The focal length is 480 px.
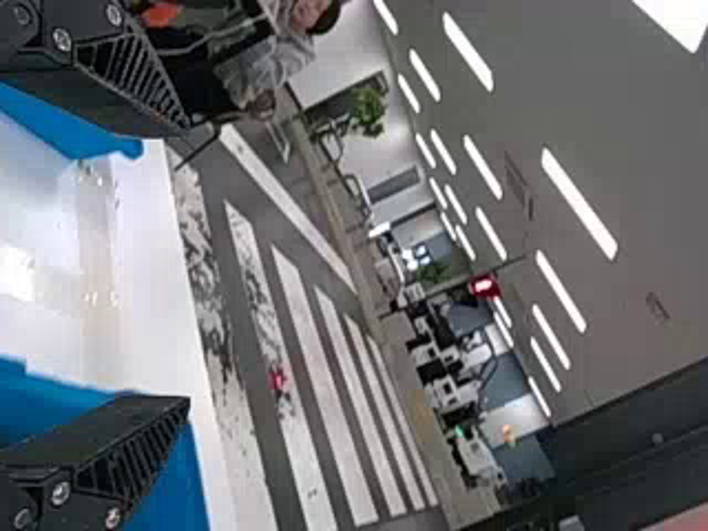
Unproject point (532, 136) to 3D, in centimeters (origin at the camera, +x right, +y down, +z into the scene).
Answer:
(189.4, -137.9, 505.8)

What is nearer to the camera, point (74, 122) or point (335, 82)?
point (74, 122)

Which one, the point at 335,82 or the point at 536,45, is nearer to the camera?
the point at 536,45

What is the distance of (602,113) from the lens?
346.4cm

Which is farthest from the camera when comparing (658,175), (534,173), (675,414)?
(534,173)

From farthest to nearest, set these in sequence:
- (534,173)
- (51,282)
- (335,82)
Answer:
(335,82) > (534,173) > (51,282)

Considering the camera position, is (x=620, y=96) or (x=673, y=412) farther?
(x=620, y=96)

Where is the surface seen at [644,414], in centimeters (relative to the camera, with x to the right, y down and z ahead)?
(89.1, 45.8, 144.8)

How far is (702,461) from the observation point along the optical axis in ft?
4.425

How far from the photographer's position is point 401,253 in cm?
983.3

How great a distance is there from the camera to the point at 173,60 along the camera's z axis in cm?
201.1

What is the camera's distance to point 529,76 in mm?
4412

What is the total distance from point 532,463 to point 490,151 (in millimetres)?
9420

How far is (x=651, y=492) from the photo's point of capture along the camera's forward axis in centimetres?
137.0

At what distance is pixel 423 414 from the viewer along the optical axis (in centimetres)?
730.0

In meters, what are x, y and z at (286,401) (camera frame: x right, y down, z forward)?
(-0.406, 0.820, 2.904)

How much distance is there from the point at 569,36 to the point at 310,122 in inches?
238.37

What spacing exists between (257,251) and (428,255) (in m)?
6.507

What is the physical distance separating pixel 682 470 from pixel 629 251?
3140 mm

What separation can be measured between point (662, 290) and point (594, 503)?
304.5cm

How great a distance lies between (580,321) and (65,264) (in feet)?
22.371

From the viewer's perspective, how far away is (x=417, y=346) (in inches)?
377.10

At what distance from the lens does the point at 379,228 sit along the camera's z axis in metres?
9.596
